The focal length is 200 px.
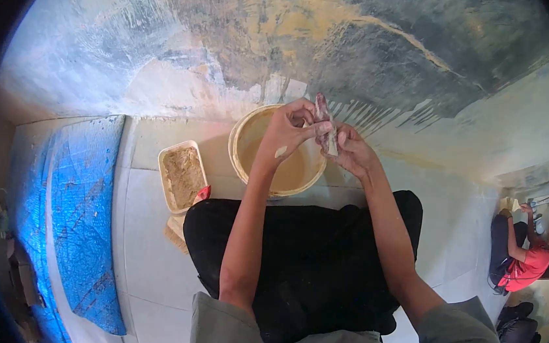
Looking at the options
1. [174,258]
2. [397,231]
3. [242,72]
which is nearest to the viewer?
[397,231]

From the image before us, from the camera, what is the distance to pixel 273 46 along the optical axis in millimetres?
280

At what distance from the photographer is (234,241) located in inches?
12.05

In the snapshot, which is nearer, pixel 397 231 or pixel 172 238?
pixel 397 231

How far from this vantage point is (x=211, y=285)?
0.356 meters

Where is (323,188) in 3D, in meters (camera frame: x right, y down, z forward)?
(0.140, 0.050, 0.566)

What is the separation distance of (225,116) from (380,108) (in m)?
0.397

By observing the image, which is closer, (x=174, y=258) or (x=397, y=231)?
(x=397, y=231)

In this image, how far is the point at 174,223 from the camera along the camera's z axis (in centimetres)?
45.5

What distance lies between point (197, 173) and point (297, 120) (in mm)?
312

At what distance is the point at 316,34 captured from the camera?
243 mm

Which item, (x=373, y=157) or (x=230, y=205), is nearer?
(x=373, y=157)

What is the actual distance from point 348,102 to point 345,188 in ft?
0.887

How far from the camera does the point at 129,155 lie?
1.679ft

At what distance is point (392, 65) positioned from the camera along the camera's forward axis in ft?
0.864

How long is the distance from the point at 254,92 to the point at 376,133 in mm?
394

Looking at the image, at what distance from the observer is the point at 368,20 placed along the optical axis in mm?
194

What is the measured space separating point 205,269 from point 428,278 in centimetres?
77.0

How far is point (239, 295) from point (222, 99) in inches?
16.27

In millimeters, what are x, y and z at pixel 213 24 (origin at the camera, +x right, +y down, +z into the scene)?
(-96, -223, 234)

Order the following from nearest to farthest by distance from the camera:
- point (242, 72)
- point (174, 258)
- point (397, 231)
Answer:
1. point (397, 231)
2. point (242, 72)
3. point (174, 258)

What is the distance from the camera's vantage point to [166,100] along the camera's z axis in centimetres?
45.5

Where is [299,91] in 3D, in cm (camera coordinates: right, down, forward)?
(5.1, -16.8, 39.6)
